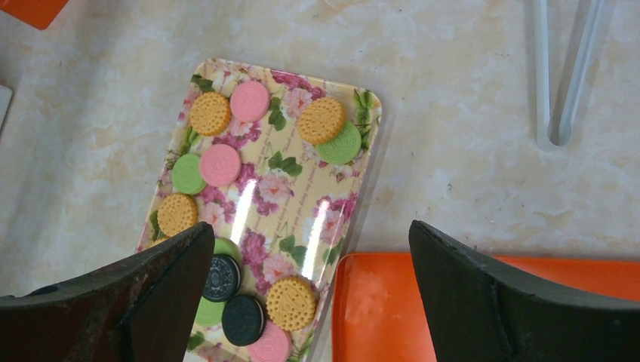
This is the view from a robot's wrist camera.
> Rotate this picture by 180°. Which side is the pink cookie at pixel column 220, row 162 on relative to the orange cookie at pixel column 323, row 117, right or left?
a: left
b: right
b
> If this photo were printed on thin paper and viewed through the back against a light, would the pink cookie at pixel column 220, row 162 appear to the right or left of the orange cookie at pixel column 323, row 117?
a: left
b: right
b
